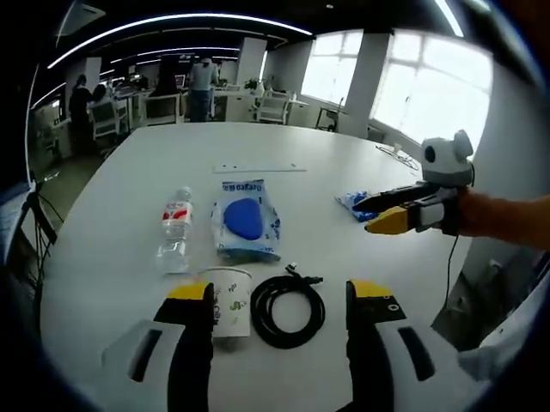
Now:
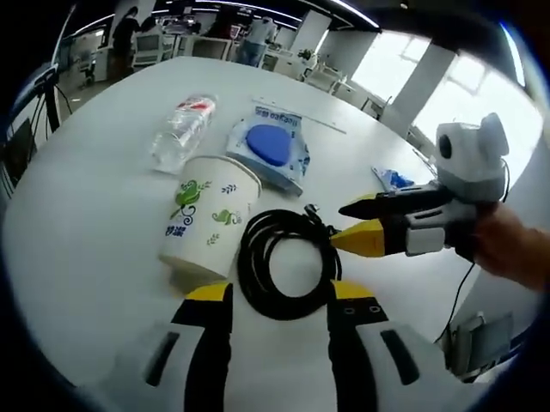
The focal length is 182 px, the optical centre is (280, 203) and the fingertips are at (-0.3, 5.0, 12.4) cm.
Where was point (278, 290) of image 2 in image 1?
[283, 331]
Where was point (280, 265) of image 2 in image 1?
[280, 314]
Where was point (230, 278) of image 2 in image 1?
[251, 335]
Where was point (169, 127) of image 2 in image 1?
[163, 235]
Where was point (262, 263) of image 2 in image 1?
[267, 315]
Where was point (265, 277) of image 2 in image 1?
[272, 325]
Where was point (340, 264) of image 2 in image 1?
[323, 300]
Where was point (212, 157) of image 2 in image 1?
[214, 269]
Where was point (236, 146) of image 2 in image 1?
[220, 235]
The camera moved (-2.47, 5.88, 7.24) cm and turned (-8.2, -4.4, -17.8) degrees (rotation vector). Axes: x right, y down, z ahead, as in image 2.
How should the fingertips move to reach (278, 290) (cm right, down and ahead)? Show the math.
Same point in image 1: (283, 331)
Lens distortion: too large to triangulate
Depth ≈ 14.3 cm
Right of the camera ≈ -0.1 cm
Down from the camera ≈ 7.4 cm
Offset = (right, down, depth) − fingertips = (-0.1, 7.4, 14.3) − (-0.3, 5.0, 12.4) = (0.2, 2.4, 1.9) cm
Between the fingers? no
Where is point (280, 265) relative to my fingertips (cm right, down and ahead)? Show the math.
Same point in image 1: (280, 314)
Lens distortion: too large to triangulate
Depth ≈ 16.6 cm
Right of the camera ≈ 0.0 cm
Down from the camera ≈ 5.9 cm
Offset = (right, down, depth) − fingertips = (0.0, 5.9, 16.6) − (-0.3, 5.0, 12.4) = (0.3, 0.9, 4.2) cm
Between the fingers? no
